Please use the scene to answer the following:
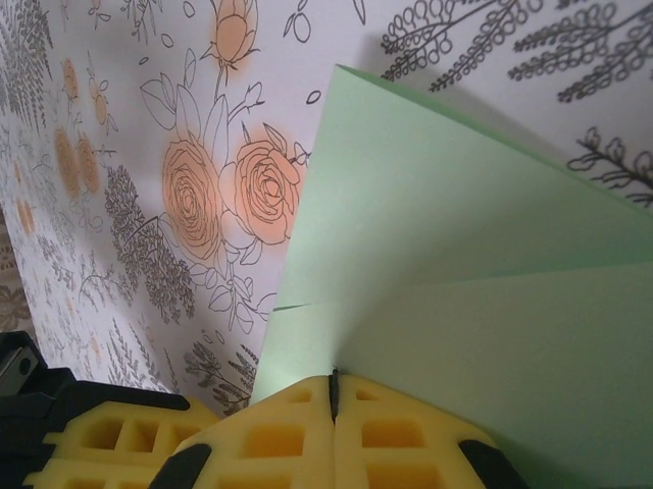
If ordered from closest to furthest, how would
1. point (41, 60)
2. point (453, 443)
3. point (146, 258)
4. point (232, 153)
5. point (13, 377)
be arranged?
point (453, 443)
point (232, 153)
point (13, 377)
point (146, 258)
point (41, 60)

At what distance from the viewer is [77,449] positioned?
11.1 cm

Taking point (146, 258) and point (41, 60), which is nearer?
point (146, 258)

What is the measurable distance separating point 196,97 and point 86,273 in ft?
0.629

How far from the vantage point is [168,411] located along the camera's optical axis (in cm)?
13.0

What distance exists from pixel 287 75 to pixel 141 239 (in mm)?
114

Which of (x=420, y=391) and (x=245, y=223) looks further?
(x=245, y=223)

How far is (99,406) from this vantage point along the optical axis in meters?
0.124

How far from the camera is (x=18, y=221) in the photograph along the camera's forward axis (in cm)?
41.0

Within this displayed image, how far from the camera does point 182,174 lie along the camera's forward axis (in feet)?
0.421

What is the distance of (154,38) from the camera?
121 millimetres

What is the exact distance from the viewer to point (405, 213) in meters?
0.069

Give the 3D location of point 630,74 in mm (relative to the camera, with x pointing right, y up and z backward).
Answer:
(34, 19, -45)

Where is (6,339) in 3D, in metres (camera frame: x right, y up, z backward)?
(-0.116, -0.034, -0.142)

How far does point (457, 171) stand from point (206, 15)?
79mm

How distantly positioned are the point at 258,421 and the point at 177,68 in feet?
0.329

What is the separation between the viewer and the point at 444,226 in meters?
0.065

